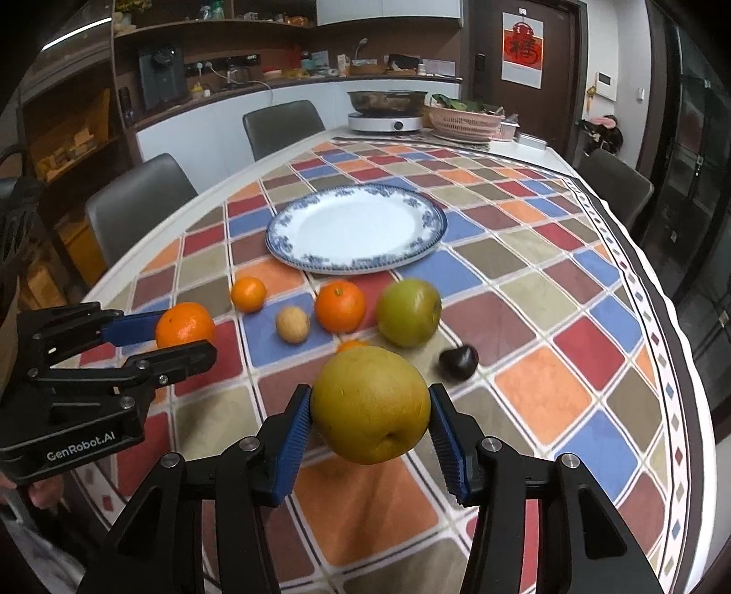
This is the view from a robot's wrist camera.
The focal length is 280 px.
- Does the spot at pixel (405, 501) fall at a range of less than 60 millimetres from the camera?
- no
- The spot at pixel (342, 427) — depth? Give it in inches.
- 3.7 inches
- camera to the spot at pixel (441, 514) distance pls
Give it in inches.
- 5.0 inches
